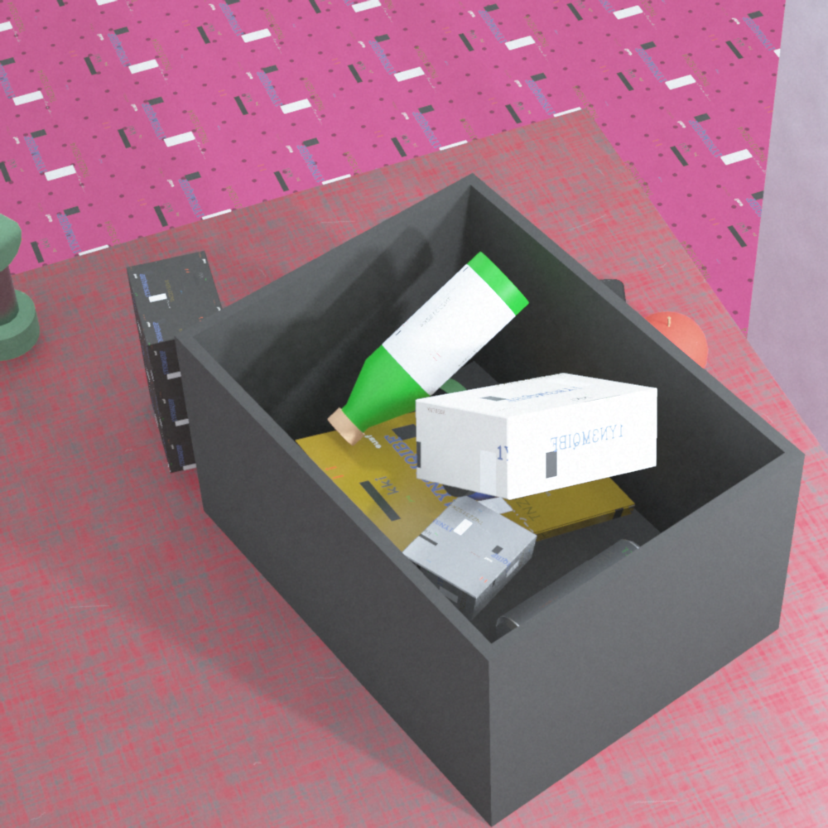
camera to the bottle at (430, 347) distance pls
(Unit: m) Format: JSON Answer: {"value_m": 1.7}
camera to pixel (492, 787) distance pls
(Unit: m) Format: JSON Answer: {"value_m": 1.6}
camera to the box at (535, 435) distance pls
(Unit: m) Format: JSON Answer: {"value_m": 1.6}
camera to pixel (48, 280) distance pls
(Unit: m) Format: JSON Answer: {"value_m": 2.1}
